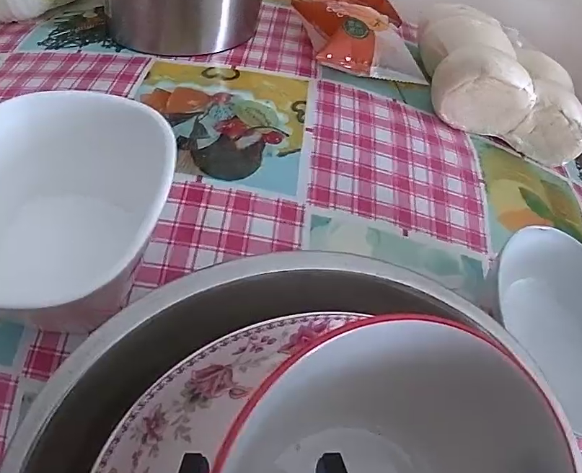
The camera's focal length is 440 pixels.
[INFO] range to the spot at pixel (1, 184) (millimetres): 192
[INFO] camera-to-spot at pixel (97, 283) distance (millimetres): 137
[INFO] the spot at pixel (73, 137) z distance from camera (millimetres): 196
[INFO] depth reading for the spot at pixel (205, 421) (millimetres): 137
[INFO] depth order the spot at pixel (11, 210) vs the spot at pixel (53, 407) - farther: spot at pixel (11, 210)
[INFO] the spot at pixel (53, 407) to the spot at pixel (73, 137) straight line (millimetres): 137
[INFO] the spot at pixel (277, 72) depth from viewpoint (millimetres): 326
[INFO] d(the spot at pixel (11, 210), the spot at pixel (1, 184)) (millimetres): 19
